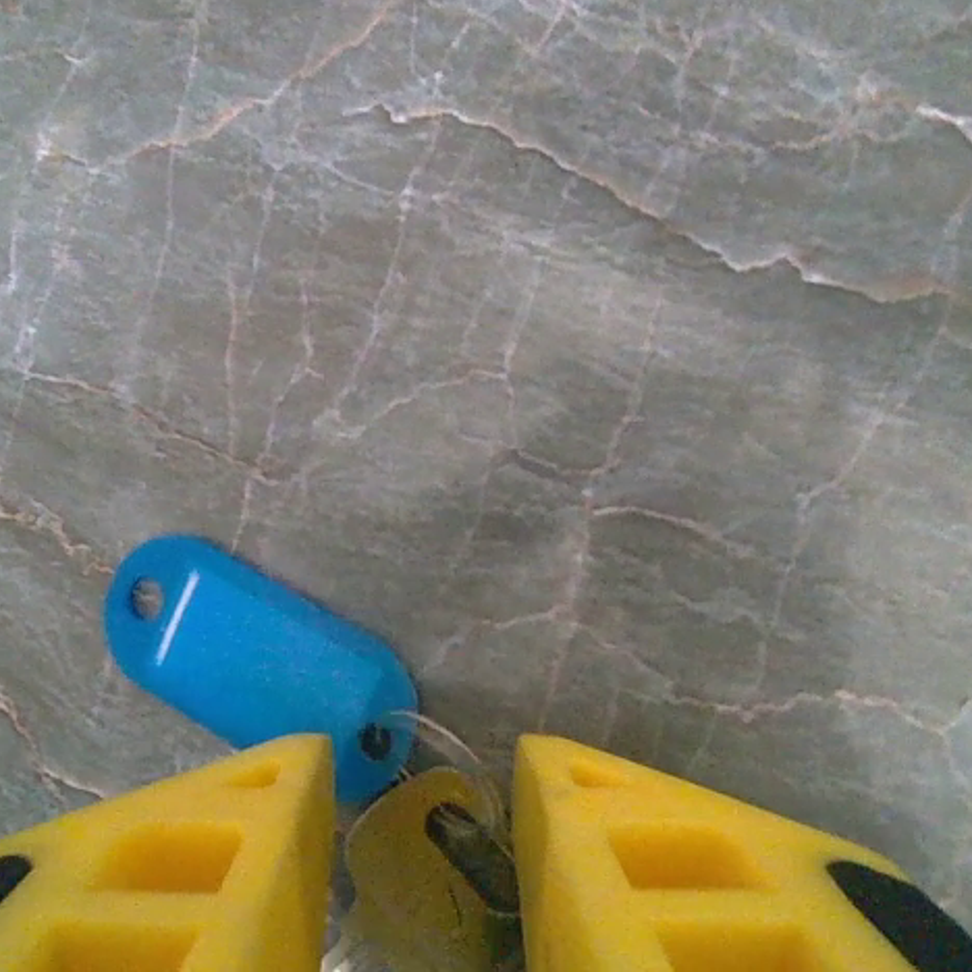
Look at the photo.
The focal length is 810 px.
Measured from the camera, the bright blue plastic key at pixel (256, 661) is 0.103 meters away.
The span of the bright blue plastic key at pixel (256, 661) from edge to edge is 0.021 meters.
